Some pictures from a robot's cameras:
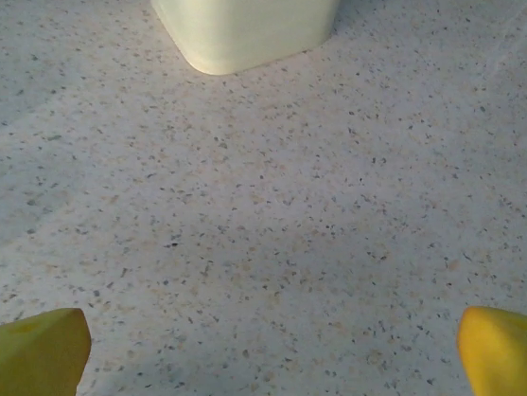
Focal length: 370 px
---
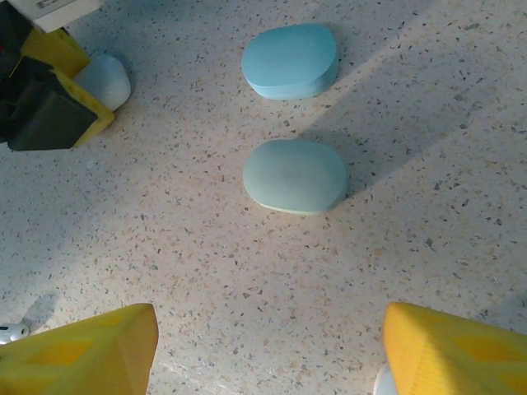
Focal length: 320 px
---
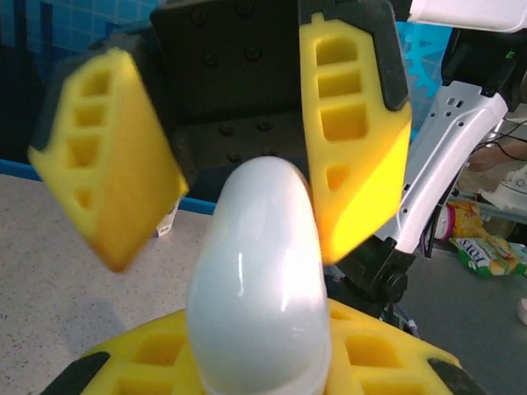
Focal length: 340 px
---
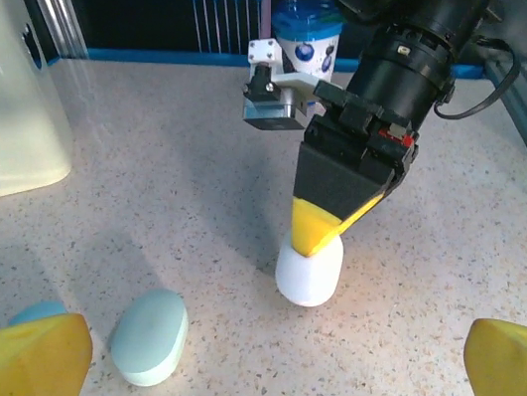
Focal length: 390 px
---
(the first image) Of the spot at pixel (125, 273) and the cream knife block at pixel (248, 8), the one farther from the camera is the cream knife block at pixel (248, 8).
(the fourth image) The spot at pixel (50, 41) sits 0.697 meters from the camera.
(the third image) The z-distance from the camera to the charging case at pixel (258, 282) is 0.047 meters.
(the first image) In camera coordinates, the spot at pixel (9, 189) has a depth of 0.203 meters.
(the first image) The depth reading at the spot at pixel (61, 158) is 0.215 meters.
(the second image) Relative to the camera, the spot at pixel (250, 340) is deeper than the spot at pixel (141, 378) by 0.111 meters.
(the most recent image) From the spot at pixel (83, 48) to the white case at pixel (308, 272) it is 0.681 meters.
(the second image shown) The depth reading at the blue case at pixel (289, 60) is 0.191 meters.
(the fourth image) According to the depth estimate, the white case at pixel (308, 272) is 0.258 meters from the camera.
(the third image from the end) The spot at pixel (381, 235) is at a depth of 0.182 meters.
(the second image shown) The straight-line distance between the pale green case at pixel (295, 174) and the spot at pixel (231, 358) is 0.119 meters.
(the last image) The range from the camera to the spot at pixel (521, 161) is 0.395 meters.
